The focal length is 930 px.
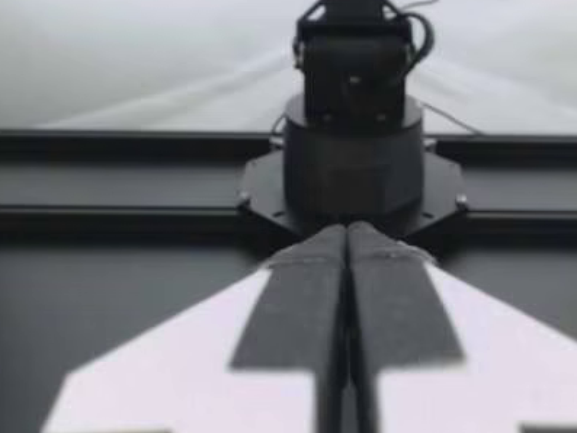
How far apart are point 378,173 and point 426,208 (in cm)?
6.2

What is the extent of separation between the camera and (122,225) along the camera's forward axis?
0.800 meters

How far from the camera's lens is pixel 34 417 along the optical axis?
59.5 cm

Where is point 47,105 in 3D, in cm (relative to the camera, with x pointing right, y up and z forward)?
(-26.7, 12.4, 105.2)

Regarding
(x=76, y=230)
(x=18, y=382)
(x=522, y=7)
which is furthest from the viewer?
(x=522, y=7)

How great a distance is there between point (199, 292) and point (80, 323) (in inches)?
3.53

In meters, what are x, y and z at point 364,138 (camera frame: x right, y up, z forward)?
(0.059, 0.061, 0.728)

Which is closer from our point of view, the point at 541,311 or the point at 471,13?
the point at 541,311

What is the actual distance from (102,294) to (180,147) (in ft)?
0.830

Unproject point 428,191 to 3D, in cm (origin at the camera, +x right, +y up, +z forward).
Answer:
(12.1, 2.2, 80.1)

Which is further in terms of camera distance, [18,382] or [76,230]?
[76,230]

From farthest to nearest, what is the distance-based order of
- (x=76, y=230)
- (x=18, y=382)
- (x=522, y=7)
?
(x=522, y=7)
(x=76, y=230)
(x=18, y=382)

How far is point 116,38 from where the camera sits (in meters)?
1.035

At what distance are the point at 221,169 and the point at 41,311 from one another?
0.261m

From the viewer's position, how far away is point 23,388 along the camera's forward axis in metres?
0.621

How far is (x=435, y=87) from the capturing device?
1.060 m

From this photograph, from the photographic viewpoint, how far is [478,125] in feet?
3.359

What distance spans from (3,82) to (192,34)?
0.689 ft

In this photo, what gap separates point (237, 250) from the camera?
0.769 meters

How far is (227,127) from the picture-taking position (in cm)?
105.8

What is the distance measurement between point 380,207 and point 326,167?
0.056 m

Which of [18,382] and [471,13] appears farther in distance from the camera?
[471,13]

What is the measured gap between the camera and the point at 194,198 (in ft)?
2.788
